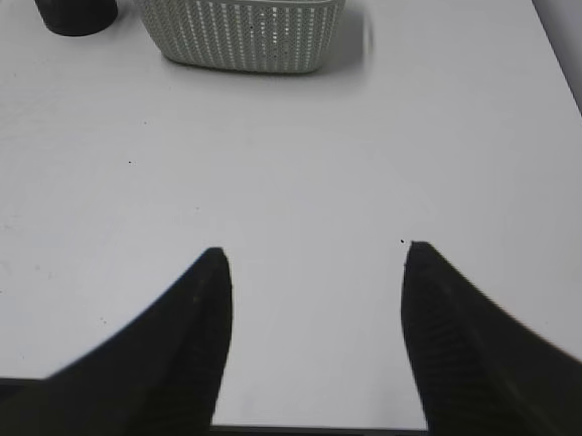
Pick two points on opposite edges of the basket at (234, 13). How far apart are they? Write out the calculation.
Actual span: about 17.7 cm
Edge pixels: (141, 15), (340, 15)
Span in pixels = 340 - 141 = 199 px
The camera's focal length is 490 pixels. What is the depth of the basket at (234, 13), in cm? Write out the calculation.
Depth = focal length * actual span / span in pixels = 490 * 17.7 / 199 = 43.6 cm
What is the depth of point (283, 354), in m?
0.318
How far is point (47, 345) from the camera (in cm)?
31.8
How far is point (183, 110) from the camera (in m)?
0.452
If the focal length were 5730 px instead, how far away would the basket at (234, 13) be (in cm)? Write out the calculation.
Depth = focal length * actual span / span in pixels = 5730 * 17.7 / 199 = 509.7 cm
